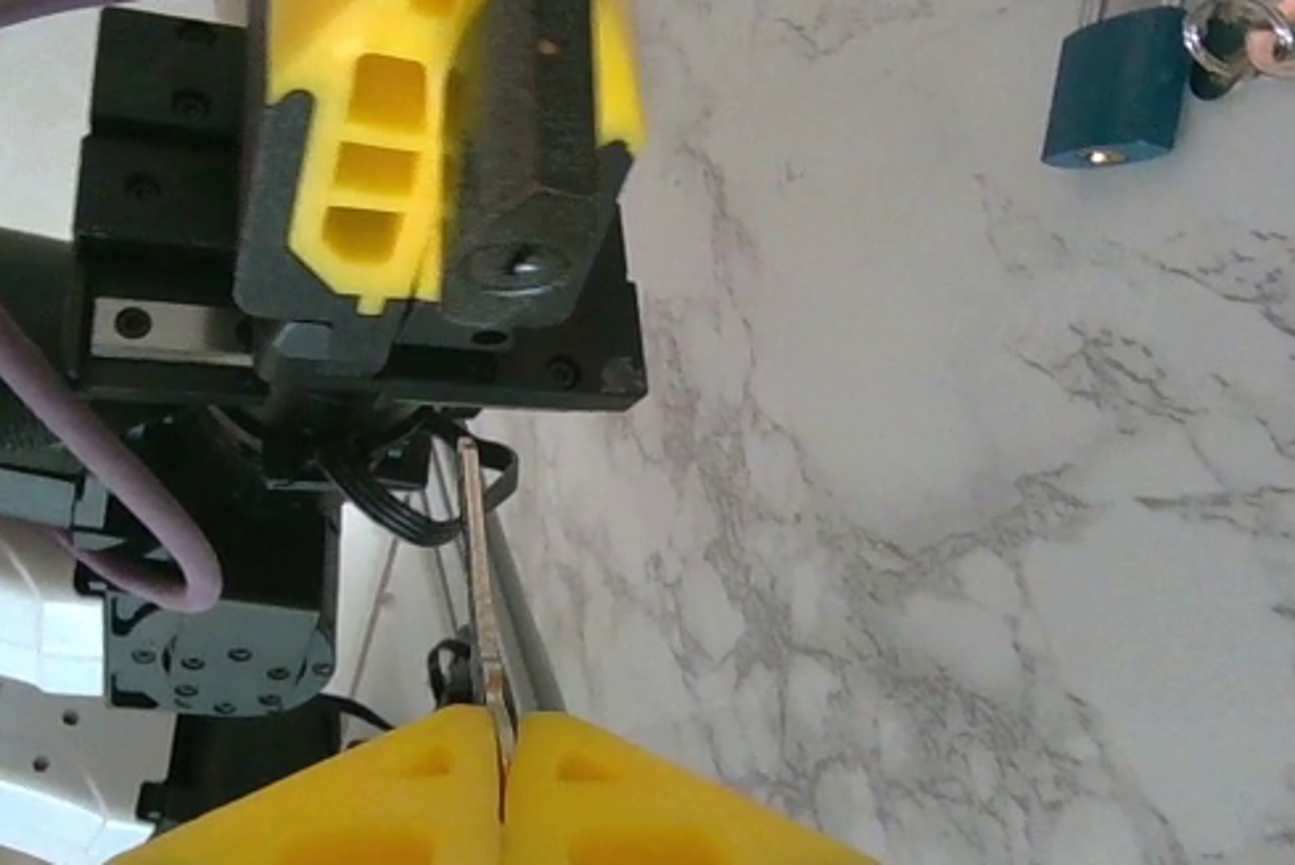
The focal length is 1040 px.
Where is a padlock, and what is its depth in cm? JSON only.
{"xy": [1119, 91], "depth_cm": 18.2}
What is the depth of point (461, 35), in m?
0.12
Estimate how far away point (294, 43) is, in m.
0.13
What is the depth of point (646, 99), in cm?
43.0
